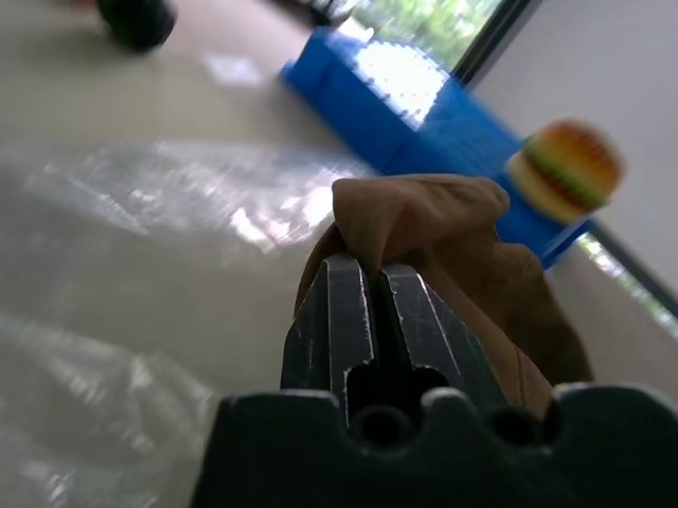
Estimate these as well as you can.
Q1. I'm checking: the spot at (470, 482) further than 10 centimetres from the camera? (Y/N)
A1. N

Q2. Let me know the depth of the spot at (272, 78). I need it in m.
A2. 0.422

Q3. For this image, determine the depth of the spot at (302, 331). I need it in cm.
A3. 7.0

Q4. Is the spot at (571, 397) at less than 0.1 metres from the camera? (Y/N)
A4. Y

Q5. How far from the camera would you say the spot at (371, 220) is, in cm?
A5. 9.4

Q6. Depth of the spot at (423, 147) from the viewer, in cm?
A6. 37.0

